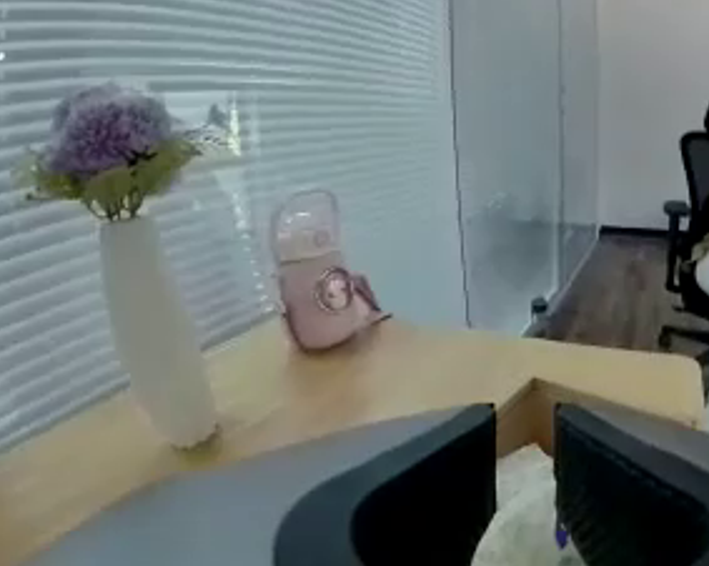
Checking: how far is the spot at x=589, y=48 from my camera right now? No need to be exact. Reply in plain English.
The depth is 1.8 m.
Guess how far the spot at x=206, y=291 is from the lens. No need to be exact. Reply in plain English.
It's roughly 0.6 m from the lens.
Which of the spot at x=519, y=211 and the spot at x=592, y=11 is at the front, depth-wise? Reply in plain English.
The spot at x=519, y=211 sits closer.
Tell me the distance from the camera to the spot at x=670, y=304. No need to be exact. Reply in plain English.
That's 1.5 m.
what depth is the spot at x=399, y=108 at
No need to be exact. Reply in plain English.
Its depth is about 0.8 m.
Looking at this photo, what's the depth of the spot at x=612, y=239? No need to be exact. Reply in plain English.
Depth: 2.5 m.
